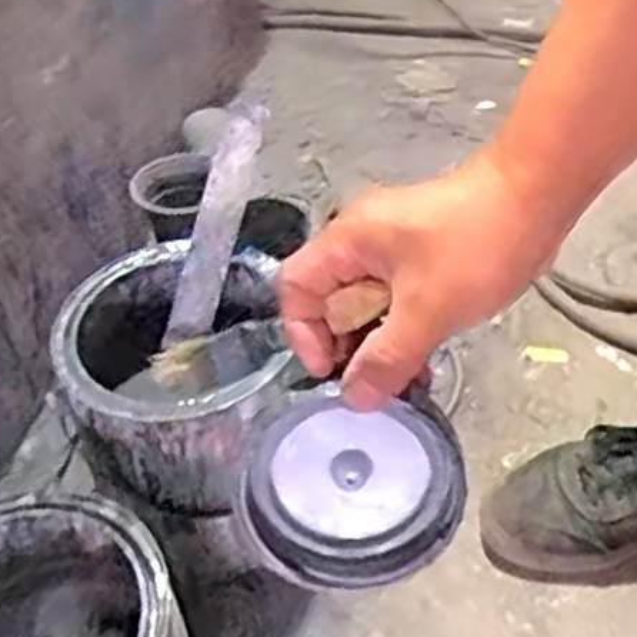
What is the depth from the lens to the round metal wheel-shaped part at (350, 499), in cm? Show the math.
Edge pixels: (237, 490), (466, 490)
Actual size across the view ≈ 10.2 cm
Size in the image = 466 - 237 = 229 px
Focal length ≈ 930 px
Distance from the camera = focal length * actual size / size in the image = 930 * 10.2 / 229 = 41.4 cm
